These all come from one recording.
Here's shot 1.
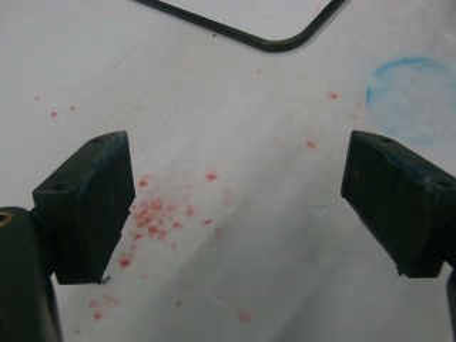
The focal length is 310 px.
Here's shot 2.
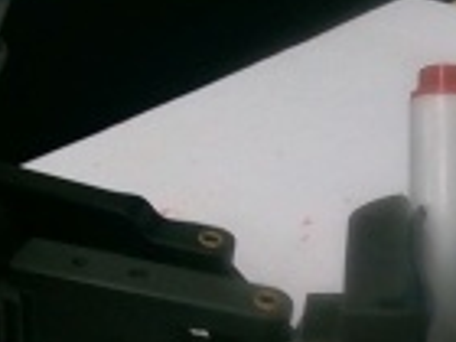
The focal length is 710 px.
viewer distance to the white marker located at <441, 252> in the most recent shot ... 92 millimeters
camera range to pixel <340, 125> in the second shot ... 409 millimeters
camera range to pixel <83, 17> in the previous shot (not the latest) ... 227 millimeters
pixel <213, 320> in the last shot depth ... 130 millimeters
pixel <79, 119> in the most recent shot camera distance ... 972 millimeters
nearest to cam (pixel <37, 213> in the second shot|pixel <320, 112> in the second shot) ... Pixel <37, 213> in the second shot
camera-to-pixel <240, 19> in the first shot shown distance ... 182 millimeters
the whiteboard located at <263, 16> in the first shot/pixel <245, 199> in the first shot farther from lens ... The whiteboard located at <263, 16> in the first shot
